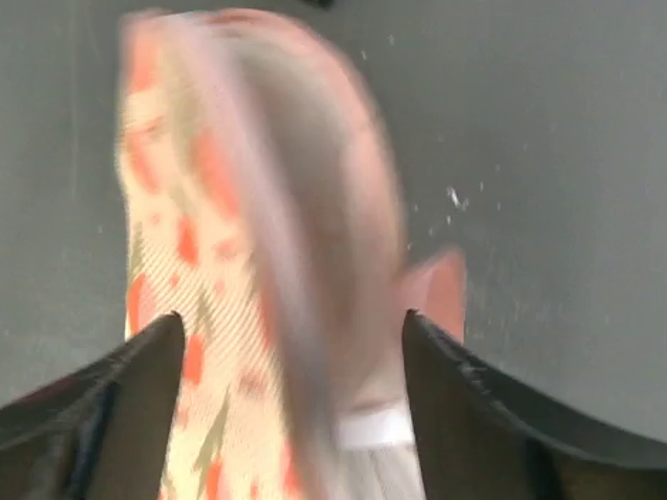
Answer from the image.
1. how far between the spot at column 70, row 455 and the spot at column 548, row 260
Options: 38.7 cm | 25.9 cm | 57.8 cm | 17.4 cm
25.9 cm
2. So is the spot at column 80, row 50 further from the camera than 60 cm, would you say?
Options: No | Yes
No
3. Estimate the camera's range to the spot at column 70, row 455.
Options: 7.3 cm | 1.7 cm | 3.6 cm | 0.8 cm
7.3 cm
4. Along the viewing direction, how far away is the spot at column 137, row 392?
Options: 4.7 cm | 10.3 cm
10.3 cm
